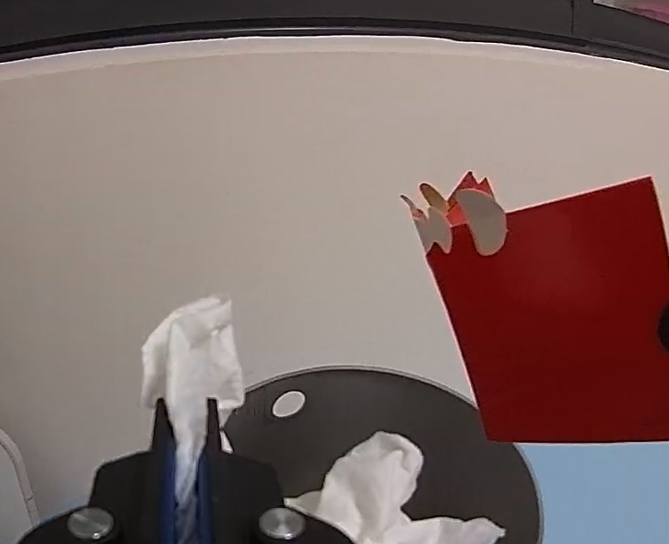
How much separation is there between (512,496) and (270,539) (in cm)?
27.1

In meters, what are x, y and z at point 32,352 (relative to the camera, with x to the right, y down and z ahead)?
(-0.269, 0.074, 0.441)

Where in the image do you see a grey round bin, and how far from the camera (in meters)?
[452,442], 0.350 meters

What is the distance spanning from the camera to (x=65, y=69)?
1.169 ft

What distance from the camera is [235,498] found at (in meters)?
0.084

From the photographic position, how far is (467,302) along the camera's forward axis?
0.187m

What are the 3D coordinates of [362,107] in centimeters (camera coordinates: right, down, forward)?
(2.8, -13.8, 45.7)

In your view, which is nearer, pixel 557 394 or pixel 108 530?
pixel 108 530

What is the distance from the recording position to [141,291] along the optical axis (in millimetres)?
456

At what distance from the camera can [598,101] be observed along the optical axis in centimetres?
55.5

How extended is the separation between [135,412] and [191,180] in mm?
242

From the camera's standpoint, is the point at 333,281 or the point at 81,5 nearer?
the point at 81,5

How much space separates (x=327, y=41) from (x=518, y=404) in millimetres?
361

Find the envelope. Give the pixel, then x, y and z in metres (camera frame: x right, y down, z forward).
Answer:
[564,316], at (0.078, 0.014, 0.174)

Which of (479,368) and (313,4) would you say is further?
(313,4)

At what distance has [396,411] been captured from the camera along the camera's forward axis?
0.369 meters

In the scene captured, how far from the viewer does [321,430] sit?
0.382m

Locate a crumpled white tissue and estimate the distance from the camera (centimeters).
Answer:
(194,357), 10.9 centimeters

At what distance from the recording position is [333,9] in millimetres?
484

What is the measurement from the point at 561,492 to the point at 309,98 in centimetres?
55.2
